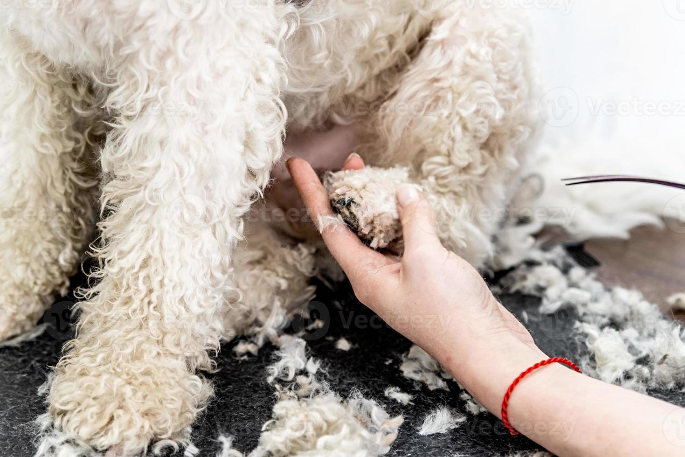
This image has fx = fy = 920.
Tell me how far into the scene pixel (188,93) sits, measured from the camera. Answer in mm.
Pixel (188,93) sits about 569 mm away.
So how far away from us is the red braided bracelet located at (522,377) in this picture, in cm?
The red braided bracelet located at (522,377) sits about 55 cm away.
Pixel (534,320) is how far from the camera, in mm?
Its depth is about 732 mm.
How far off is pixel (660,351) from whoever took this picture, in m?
Around 0.68 m.
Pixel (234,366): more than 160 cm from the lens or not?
No.
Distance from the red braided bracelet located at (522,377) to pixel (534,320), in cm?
Somewhere around 18 cm.
